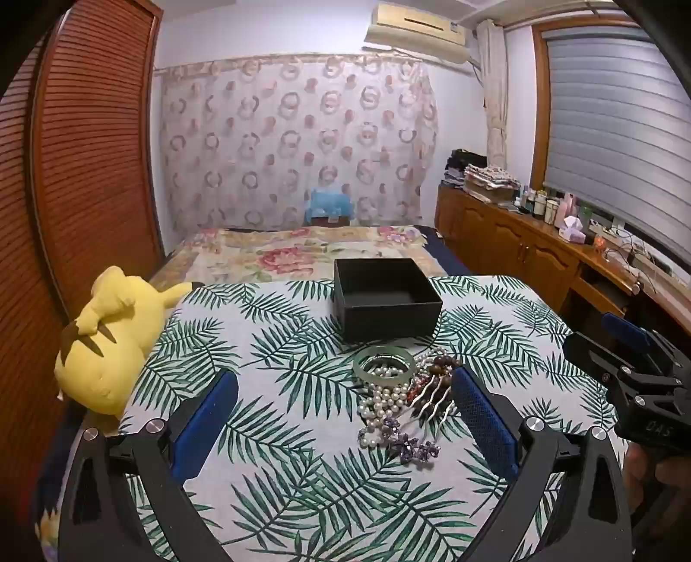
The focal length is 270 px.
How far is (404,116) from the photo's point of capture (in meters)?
1.789

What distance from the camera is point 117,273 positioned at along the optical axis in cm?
49.5

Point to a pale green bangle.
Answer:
(383, 362)

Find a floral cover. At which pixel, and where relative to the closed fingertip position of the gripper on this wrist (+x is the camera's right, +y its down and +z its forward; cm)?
(302, 255), offset (-20.3, -21.9, 112.1)

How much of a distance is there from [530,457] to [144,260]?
1.373 metres

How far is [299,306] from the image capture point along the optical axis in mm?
403

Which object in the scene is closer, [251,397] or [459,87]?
[251,397]

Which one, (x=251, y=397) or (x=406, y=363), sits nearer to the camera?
(x=251, y=397)

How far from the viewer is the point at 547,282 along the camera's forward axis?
1.118m

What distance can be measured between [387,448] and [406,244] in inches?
51.73

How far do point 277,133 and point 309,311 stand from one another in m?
1.911

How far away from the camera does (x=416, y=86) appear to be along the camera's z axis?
1.652 metres

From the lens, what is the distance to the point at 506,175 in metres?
1.551

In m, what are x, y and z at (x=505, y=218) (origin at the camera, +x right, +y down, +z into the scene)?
(1.011, -0.480, 1.419)

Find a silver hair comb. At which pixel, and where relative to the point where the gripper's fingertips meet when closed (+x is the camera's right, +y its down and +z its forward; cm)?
[432, 400], offset (9.2, 7.7, 12.3)

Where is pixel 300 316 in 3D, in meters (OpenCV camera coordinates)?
(-0.065, 0.032, 0.382)

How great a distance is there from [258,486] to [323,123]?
2.190 metres

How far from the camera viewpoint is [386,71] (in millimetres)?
1576

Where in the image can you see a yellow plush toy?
[108, 342]

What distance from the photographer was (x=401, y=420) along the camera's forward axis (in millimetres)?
244
